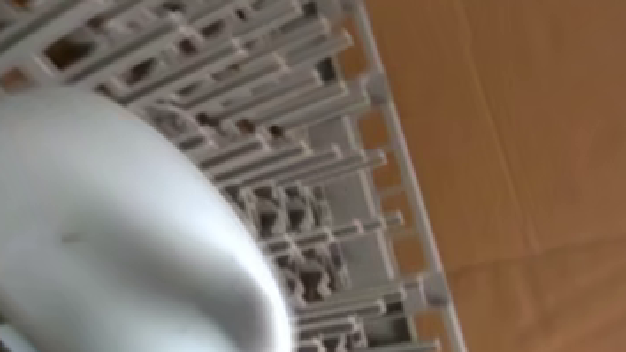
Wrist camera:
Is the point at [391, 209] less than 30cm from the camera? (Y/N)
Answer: N.
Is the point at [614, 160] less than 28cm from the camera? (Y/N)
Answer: N.
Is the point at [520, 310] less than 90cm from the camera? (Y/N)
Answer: Y.
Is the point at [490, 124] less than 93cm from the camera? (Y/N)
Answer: Y.
